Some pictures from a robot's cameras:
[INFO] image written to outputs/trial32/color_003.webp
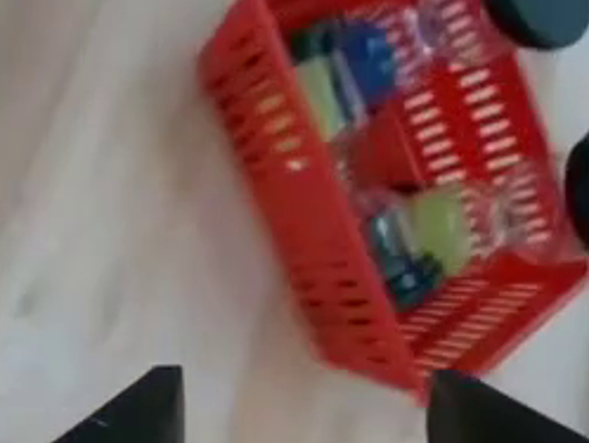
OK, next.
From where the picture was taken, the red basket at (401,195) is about 12 inches away.
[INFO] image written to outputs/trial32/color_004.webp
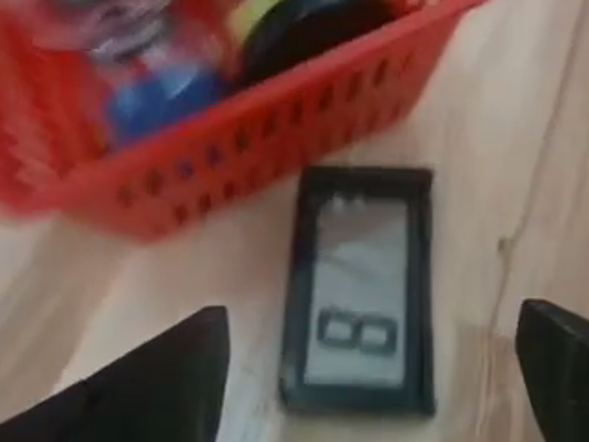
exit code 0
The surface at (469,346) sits 6 inches from the camera.
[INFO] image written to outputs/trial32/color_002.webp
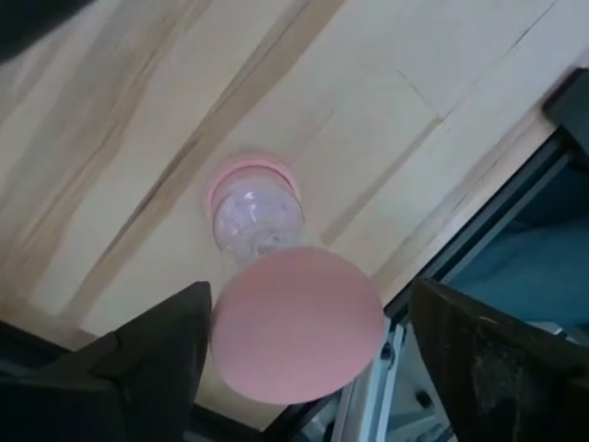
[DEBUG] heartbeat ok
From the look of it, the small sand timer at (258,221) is 6 inches from the camera.
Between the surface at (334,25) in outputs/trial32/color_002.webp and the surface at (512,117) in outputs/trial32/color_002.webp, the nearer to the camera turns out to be the surface at (334,25) in outputs/trial32/color_002.webp.
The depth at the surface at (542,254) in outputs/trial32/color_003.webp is 11 inches.
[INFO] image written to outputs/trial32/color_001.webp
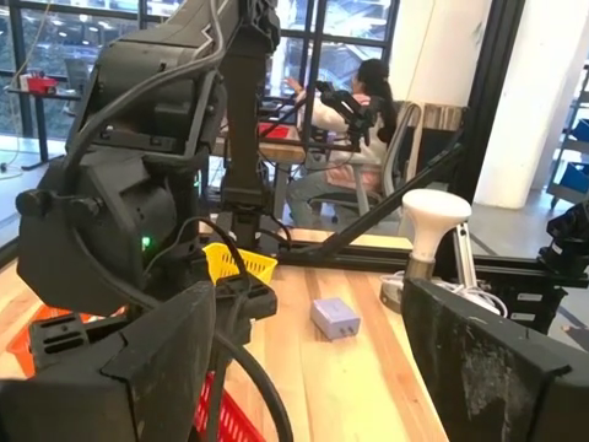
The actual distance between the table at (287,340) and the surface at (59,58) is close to 168 inches.
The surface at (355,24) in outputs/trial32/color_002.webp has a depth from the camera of 7 inches.
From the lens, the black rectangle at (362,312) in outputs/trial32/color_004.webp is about 6 inches away.
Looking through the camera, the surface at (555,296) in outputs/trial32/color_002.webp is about 23 inches away.
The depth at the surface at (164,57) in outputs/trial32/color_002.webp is 6 inches.
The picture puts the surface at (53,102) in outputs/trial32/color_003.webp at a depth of 10 inches.
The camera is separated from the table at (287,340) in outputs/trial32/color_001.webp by 20 inches.
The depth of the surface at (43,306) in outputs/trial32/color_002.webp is 7 inches.
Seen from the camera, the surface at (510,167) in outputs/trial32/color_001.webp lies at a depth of 148 inches.
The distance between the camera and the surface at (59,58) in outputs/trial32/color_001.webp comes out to 145 inches.
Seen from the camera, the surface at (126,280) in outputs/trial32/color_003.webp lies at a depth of 10 inches.
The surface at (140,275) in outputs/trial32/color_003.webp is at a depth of 10 inches.
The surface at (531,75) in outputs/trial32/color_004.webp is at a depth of 7 inches.
